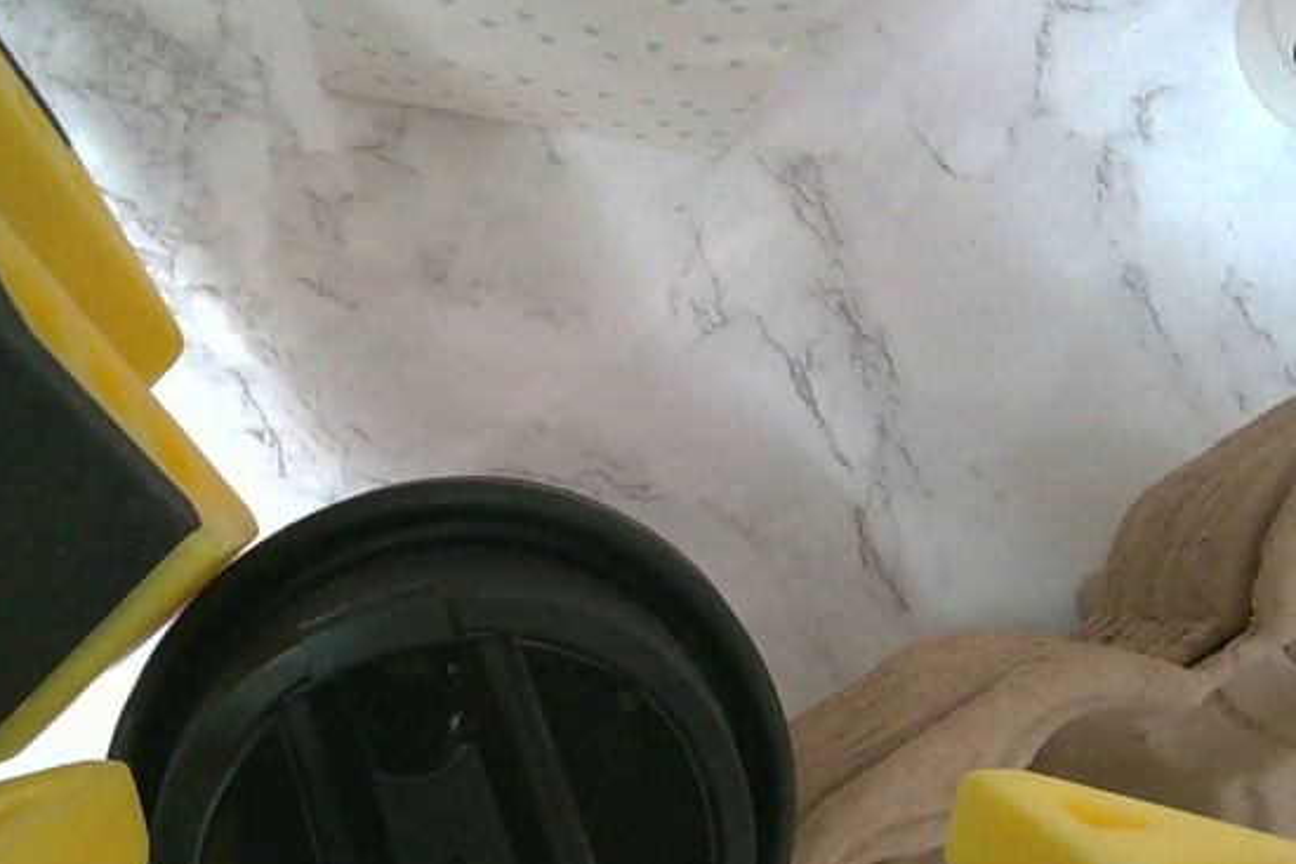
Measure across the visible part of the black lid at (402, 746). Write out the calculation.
Real size ~ 9.3 cm
Edges: (114, 746), (788, 746)
Size in the image = 788 - 114 = 674 px
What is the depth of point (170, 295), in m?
0.240
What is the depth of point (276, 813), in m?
0.118
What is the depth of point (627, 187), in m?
0.250
